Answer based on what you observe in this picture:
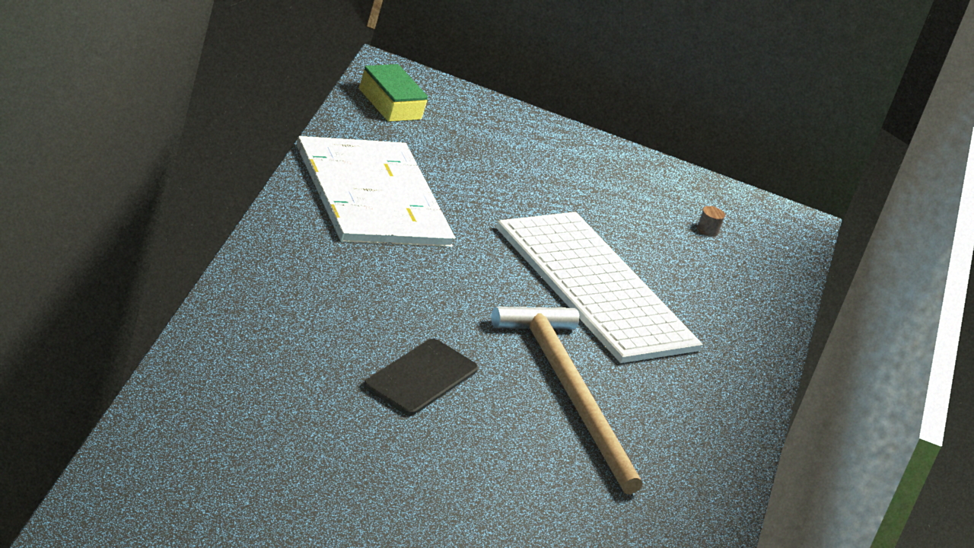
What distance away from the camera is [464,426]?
298.7 centimetres

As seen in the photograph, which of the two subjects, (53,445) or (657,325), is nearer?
(657,325)

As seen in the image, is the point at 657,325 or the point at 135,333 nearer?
the point at 657,325

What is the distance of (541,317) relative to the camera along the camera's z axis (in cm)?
317.9

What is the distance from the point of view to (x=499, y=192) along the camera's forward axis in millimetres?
3458

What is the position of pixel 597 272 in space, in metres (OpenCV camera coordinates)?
(0.144, -0.001, 3.321)

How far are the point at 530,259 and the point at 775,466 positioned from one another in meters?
0.449

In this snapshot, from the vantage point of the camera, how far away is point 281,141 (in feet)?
17.155

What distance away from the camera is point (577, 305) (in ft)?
10.659

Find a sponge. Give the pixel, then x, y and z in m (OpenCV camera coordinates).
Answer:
[393, 92], at (-0.130, -0.251, 3.529)

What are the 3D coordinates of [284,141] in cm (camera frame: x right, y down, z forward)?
(-41.5, -27.3, 523.5)

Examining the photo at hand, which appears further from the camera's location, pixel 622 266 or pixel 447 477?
pixel 622 266

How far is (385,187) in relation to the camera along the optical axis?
336.1 centimetres

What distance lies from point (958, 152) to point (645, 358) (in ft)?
1.808

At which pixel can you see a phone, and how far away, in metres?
(421,376), 3.033 metres

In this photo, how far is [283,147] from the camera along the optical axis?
521.3 cm

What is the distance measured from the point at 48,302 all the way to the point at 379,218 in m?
0.481

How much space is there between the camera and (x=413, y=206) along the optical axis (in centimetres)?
334.0

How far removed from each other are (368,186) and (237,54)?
7.196 ft
